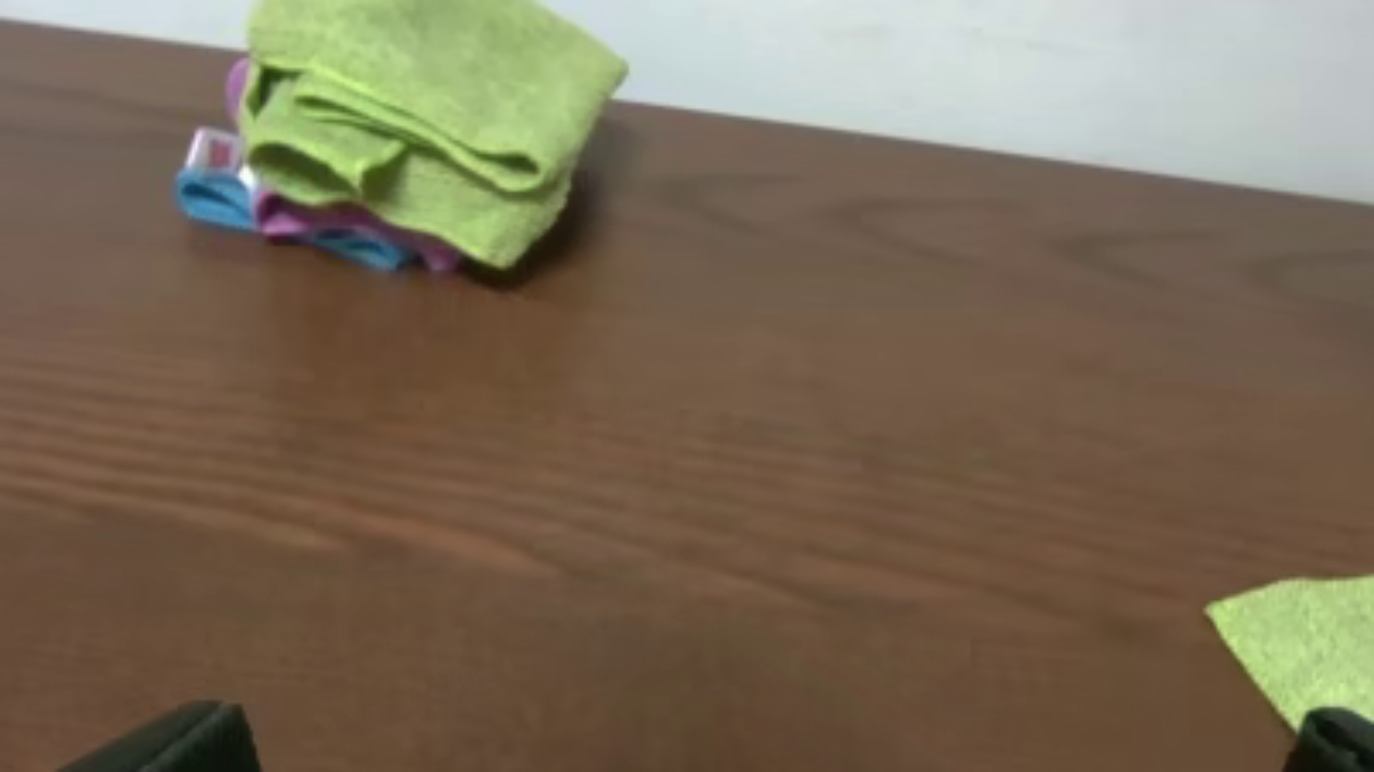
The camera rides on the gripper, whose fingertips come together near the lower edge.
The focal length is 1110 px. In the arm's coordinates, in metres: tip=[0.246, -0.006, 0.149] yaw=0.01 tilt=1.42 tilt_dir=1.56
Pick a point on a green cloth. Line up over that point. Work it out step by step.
Green cloth: pixel (428, 93)
Where the gripper would land: below the image
Offset right in the image ≈ -0.111 m
Offset up in the image ≈ 0.331 m
Image right, in the arm's axes = (cos(yaw), sin(yaw)) = (cos(0.01), sin(0.01)) = (1.000, 0.010)
Image up, in the arm's axes = (-sin(yaw), cos(yaw)) = (-0.010, 1.000)
Move = offset right · image right + offset up · image up = -0.111 · (1.000, 0.010) + 0.331 · (-0.010, 1.000) = (-0.114, 0.330) m
New position = tip + move = (0.246, -0.006) + (-0.114, 0.330) = (0.132, 0.324) m
Length of the move = √((-0.114)² + 0.330²) = 0.349 m
Lined up before moving (within 0.02 m)? 0.349 ≥ 0.02, so no
